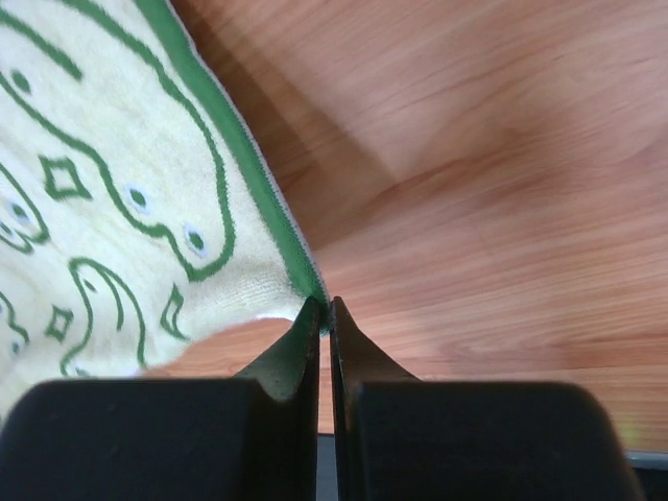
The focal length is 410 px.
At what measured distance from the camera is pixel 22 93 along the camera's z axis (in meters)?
0.208

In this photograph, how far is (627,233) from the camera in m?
0.134

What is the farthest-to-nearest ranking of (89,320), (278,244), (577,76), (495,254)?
(89,320)
(278,244)
(495,254)
(577,76)

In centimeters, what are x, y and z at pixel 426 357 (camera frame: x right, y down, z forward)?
(5.1, 5.7, 21.1)

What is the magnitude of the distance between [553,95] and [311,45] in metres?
0.080

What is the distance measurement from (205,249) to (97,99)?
88 millimetres

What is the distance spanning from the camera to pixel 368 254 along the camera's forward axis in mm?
185

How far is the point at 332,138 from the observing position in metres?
0.158

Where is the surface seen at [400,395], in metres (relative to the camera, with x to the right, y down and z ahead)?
(0.006, 0.012, 0.033)

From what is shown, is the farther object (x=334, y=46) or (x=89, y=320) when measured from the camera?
(x=89, y=320)

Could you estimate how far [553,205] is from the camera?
0.138m

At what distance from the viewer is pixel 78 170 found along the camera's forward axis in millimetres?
227

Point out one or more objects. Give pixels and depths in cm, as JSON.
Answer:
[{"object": "tabletop", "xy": [470, 209], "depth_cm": 15.2}, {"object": "cream-yellow towel", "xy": [103, 188], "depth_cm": 22.6}]

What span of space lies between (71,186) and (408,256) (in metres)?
0.202

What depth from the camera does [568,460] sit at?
0.097 ft

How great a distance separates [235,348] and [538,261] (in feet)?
0.684

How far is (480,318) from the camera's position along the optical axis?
18.1 cm

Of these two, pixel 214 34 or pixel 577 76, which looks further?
pixel 214 34
